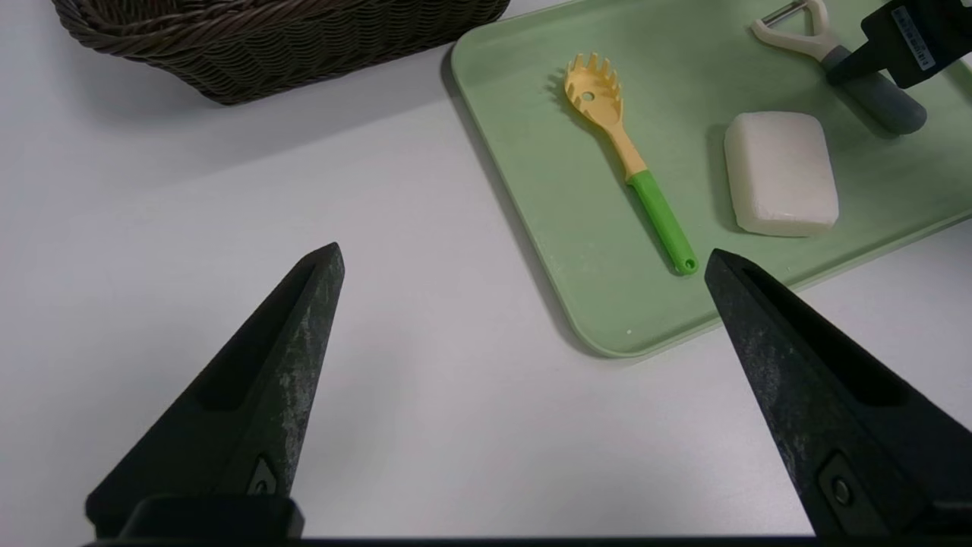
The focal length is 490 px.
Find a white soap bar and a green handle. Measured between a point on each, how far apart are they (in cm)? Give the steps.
White soap bar: at (777, 158), depth ~ 32.0 cm
Green handle: at (673, 238), depth ~ 31.5 cm
Gap in the image plane ~ 8.9 cm
Depth gap = 32.0 - 31.5 = 0.5 cm
Total distance = sqrt(gap in the image plane**2 + depth gap**2) = sqrt(8.9**2 + 0.5**2) = 8.9 cm
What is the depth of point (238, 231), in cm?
31.9
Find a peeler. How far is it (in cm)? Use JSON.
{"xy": [899, 112], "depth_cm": 35.0}
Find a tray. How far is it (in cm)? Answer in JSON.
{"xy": [700, 73], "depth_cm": 37.5}
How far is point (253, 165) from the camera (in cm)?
33.5
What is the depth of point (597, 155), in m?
0.35
